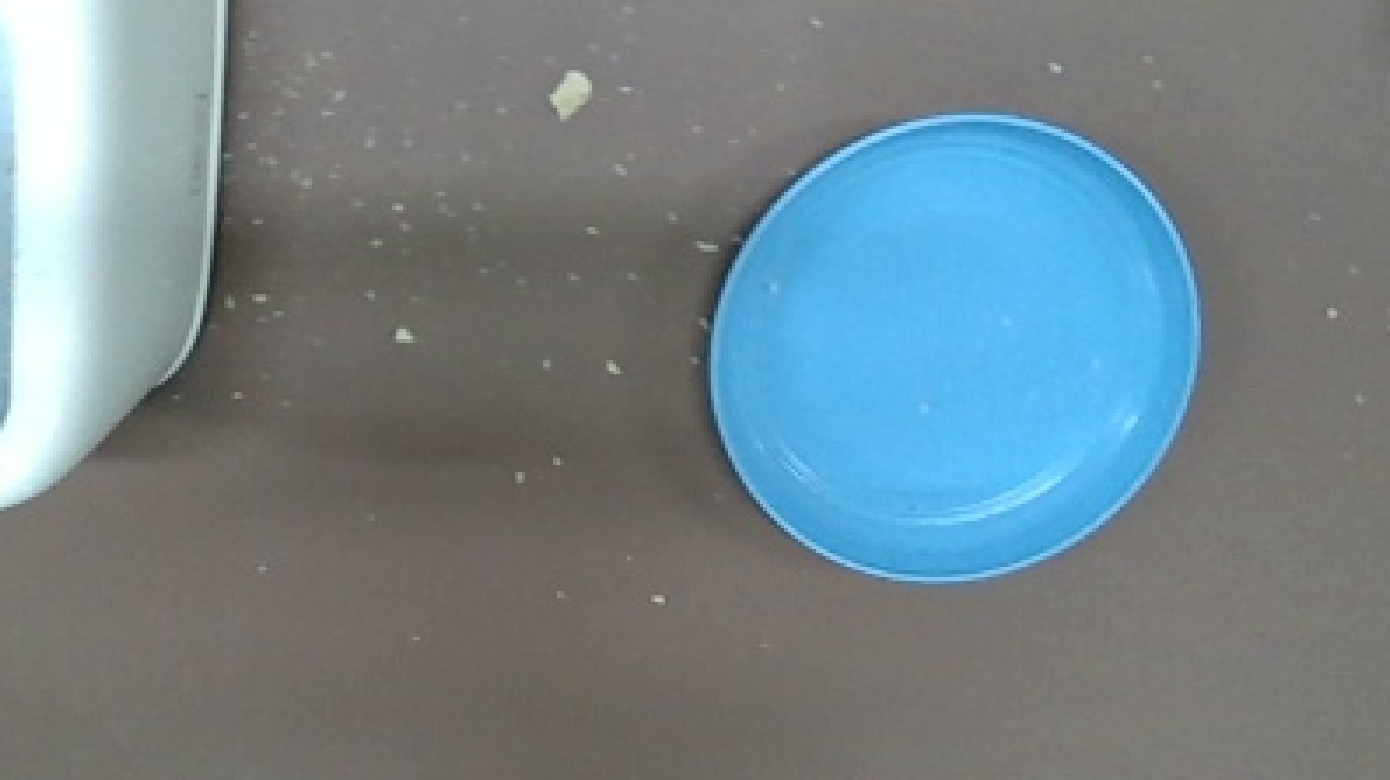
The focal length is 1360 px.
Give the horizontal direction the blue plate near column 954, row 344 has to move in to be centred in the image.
left

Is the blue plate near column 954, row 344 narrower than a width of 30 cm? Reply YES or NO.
YES

